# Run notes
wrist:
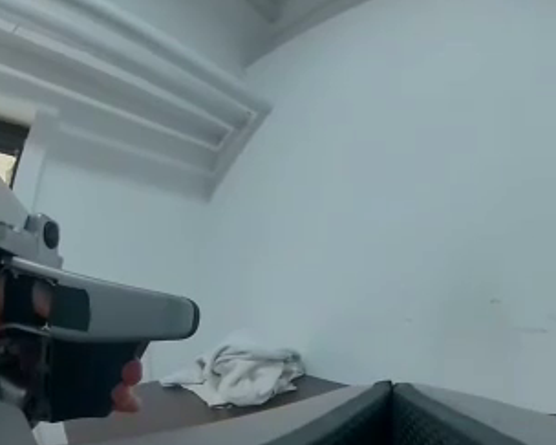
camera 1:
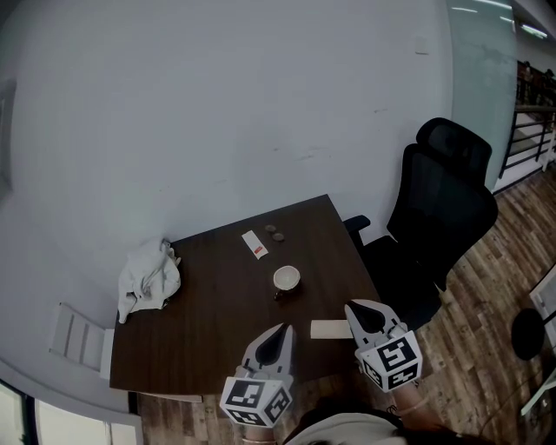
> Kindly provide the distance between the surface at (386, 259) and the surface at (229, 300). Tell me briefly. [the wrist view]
Roughly 1.02 meters.
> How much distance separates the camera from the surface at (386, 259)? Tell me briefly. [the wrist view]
Close to 0.92 meters.
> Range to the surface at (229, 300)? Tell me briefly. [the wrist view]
1.63 meters or so.
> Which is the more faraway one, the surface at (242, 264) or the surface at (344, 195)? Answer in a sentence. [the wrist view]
It's the surface at (242, 264).
